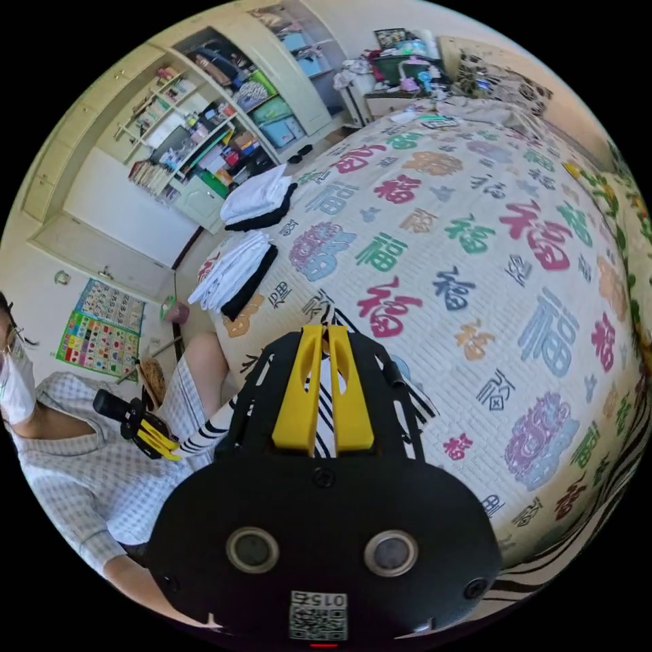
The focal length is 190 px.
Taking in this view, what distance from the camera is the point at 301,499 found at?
3.9 centimetres

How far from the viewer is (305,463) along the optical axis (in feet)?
0.159

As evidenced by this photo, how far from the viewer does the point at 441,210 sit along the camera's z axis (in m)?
0.414

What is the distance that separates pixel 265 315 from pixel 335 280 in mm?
246

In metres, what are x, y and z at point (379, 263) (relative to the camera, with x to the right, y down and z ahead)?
(0.132, -0.172, 0.455)

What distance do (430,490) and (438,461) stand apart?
0.375m

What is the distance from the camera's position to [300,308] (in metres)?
0.524

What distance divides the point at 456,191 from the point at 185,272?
3.388 meters

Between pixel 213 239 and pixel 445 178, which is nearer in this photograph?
pixel 445 178

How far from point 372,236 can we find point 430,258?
175 millimetres

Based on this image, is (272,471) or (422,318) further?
(422,318)

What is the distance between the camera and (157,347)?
1.558 meters

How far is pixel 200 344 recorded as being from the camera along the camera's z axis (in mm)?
604

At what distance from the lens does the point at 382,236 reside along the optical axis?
0.474 metres

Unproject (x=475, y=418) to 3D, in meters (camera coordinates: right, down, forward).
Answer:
(0.287, 0.167, 0.283)

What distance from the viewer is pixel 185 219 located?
2.213 m

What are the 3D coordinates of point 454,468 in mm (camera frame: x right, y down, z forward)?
(253, 271, 269)

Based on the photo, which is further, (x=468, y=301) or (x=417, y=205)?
(x=417, y=205)

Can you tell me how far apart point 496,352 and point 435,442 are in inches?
8.53

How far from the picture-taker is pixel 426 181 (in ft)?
1.500

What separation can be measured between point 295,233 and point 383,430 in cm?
69.7

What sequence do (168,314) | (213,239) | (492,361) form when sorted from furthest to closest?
(213,239)
(168,314)
(492,361)

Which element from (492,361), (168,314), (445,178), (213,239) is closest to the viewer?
(492,361)
